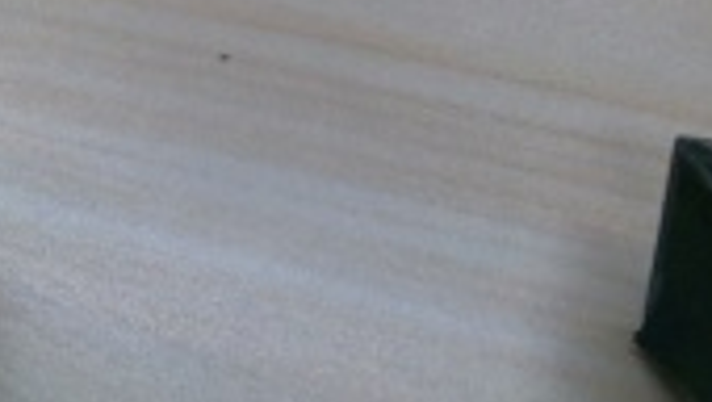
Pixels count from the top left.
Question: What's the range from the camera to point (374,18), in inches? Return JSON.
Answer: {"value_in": 5.0}

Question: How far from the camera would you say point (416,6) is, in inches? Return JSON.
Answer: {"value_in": 5.1}

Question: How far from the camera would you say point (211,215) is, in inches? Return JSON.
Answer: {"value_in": 4.4}

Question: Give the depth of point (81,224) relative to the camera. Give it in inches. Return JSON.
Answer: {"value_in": 4.2}

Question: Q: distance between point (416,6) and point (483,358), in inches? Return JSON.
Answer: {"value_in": 1.9}

